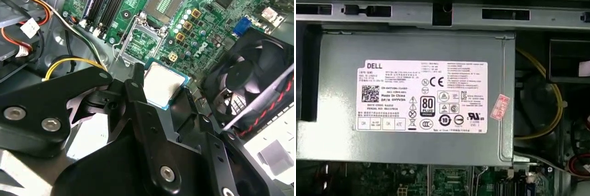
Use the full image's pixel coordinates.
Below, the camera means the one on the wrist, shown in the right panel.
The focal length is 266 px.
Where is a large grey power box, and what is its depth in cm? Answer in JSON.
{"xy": [409, 97], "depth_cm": 15.7}
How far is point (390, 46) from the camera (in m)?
0.158
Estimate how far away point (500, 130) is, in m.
0.157
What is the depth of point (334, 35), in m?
0.158
